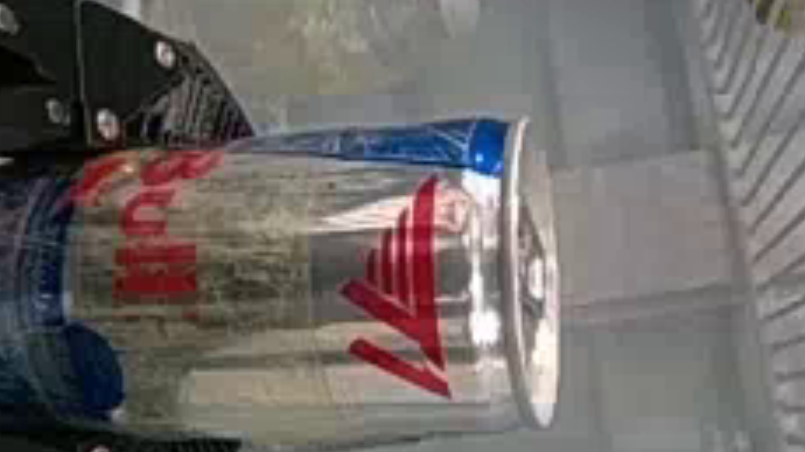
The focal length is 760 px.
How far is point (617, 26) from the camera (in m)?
0.49
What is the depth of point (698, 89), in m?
0.48
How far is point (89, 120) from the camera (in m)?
0.13
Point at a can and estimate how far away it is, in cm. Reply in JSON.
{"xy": [274, 292], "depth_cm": 12.0}
